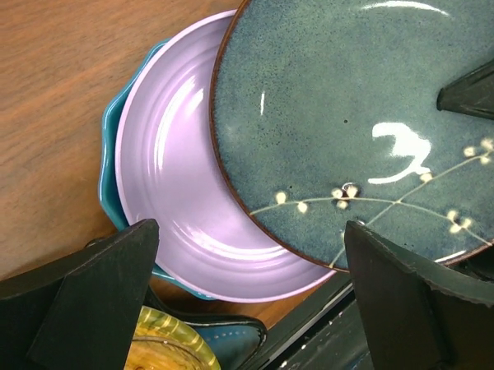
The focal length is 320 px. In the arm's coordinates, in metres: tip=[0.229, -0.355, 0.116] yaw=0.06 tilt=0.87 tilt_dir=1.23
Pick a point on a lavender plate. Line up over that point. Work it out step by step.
Lavender plate: pixel (185, 214)
Going straight down, the gripper lands at: (204, 203)
Error right in the picture ≈ -0.013 m
Error up in the picture ≈ -0.007 m
Picture right, in the arm's axes = (cos(yaw), sin(yaw)) = (cos(0.06), sin(0.06)) = (0.998, 0.060)
Picture up, in the arm's axes = (-sin(yaw), cos(yaw)) = (-0.060, 0.998)
Move = error right · picture right + error up · picture up = -0.013 · (0.998, 0.060) + (-0.007) · (-0.060, 0.998) = (-0.013, -0.008) m
New position = tip + move = (0.229, -0.355) + (-0.013, -0.008) = (0.216, -0.363) m
Distance to move = √((-0.013)² + (-0.008)²) = 0.015 m
Lined up already (within 0.02 m)? 0.015 < 0.02, so yes
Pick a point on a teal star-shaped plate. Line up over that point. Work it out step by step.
Teal star-shaped plate: pixel (109, 140)
Going straight down, the gripper lands at: (204, 203)
Error right in the picture ≈ -0.060 m
Error up in the picture ≈ 0.042 m
Picture right, in the arm's axes = (cos(yaw), sin(yaw)) = (cos(0.06), sin(0.06)) = (0.998, 0.060)
Picture up, in the arm's axes = (-sin(yaw), cos(yaw)) = (-0.060, 0.998)
Move = error right · picture right + error up · picture up = -0.060 · (0.998, 0.060) + 0.042 · (-0.060, 0.998) = (-0.062, 0.038) m
New position = tip + move = (0.229, -0.355) + (-0.062, 0.038) = (0.167, -0.317) m
Distance to move = √((-0.062)² + 0.038²) = 0.073 m
Lined up already (within 0.02 m)? 0.073 ≥ 0.02, so no
